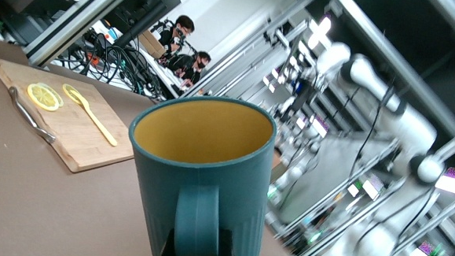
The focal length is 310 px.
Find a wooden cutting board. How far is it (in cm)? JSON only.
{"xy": [81, 146], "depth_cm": 55.7}
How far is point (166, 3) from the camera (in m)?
1.29
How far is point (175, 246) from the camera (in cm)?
12.0
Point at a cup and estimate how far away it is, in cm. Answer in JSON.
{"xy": [203, 148], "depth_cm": 19.5}
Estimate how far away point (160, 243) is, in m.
0.16
